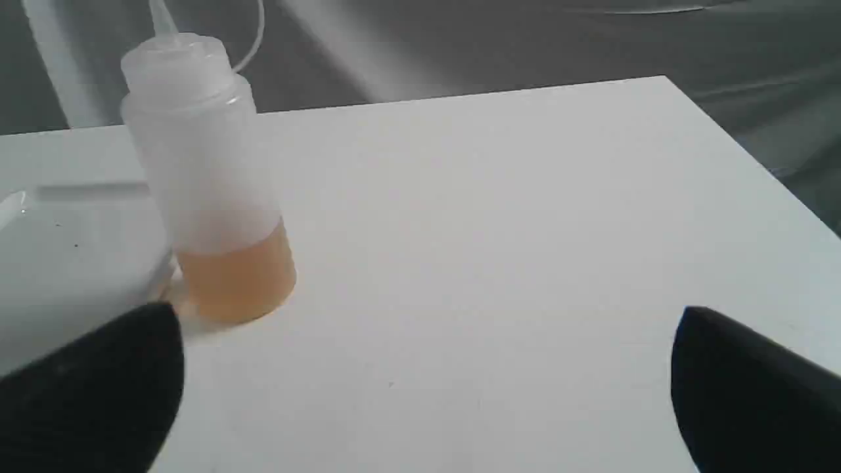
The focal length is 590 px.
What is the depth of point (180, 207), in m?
0.341
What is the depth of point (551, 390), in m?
0.328
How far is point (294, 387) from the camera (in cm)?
33.5
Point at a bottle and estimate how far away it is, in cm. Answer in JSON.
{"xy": [188, 104], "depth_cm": 31.2}
